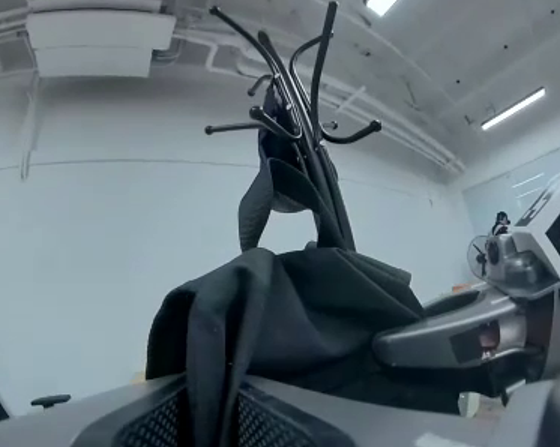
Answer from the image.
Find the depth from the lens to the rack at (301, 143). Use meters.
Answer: 0.411
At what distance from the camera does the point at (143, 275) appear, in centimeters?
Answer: 108.6
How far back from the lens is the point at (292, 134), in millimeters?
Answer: 417
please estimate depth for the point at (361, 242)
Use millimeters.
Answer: 2210
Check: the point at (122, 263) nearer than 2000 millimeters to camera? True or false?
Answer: true
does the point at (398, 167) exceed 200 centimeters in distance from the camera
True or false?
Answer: true
